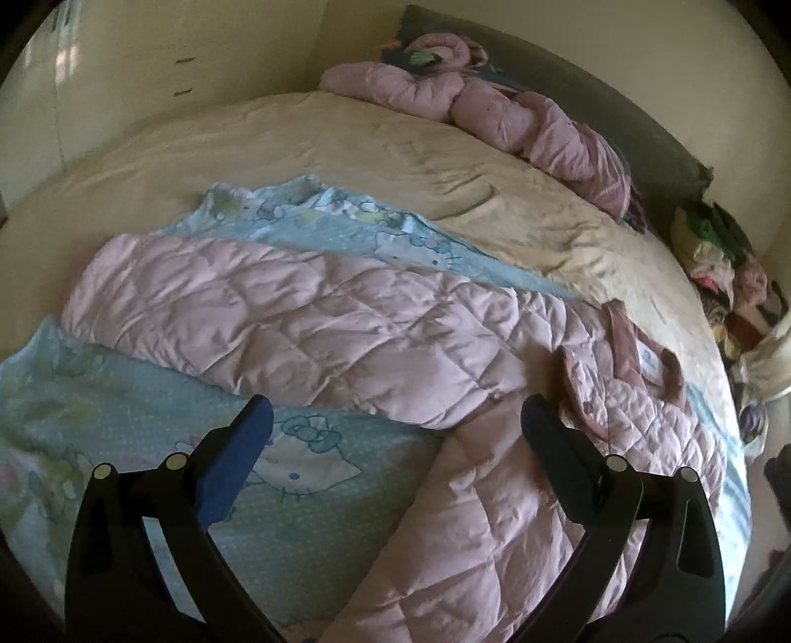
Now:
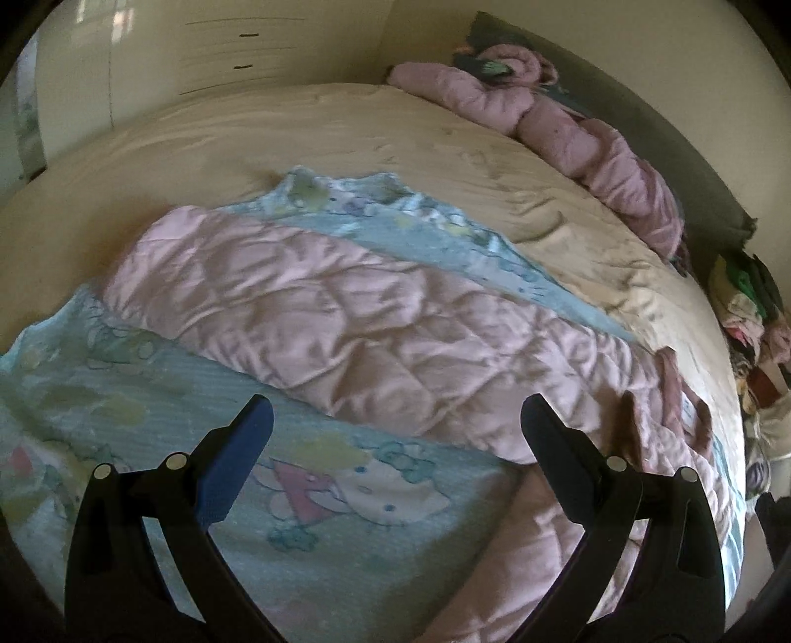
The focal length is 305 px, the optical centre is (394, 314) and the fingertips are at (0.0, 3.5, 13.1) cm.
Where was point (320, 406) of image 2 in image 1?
[227, 387]
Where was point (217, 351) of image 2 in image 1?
[144, 351]
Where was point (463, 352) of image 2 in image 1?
[352, 323]
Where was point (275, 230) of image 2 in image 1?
[191, 243]
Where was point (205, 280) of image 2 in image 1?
[136, 294]
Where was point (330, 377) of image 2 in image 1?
[230, 359]
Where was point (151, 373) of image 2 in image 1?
[101, 379]
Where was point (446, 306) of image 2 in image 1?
[341, 285]
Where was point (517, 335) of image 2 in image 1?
[418, 303]
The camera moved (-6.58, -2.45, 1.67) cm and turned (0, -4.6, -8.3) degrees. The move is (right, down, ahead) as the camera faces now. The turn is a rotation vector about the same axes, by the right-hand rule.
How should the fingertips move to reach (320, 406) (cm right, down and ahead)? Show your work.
Match in image 1: (227, 387)
Lens distortion: too large to triangulate
Estimated depth ≈ 18.8 cm
Right of the camera ≈ -4.8 cm
Down from the camera ≈ 6.0 cm
Offset = (right, down, depth) − fingertips = (-4.8, 6.0, 18.8) − (0.0, 3.5, 13.1) = (-4.8, 2.5, 5.7) cm
Would closing now pinch that exact spot? no
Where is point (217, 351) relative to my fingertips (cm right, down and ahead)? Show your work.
Match in image 1: (144, 351)
Lens distortion: too large to triangulate
Estimated depth ≈ 17.7 cm
Right of the camera ≈ -11.8 cm
Down from the camera ≈ 2.5 cm
Offset = (right, down, depth) − fingertips = (-11.8, 2.5, 17.7) − (0.0, 3.5, 13.1) = (-11.8, -1.0, 4.6) cm
Would closing now pinch that exact spot? no
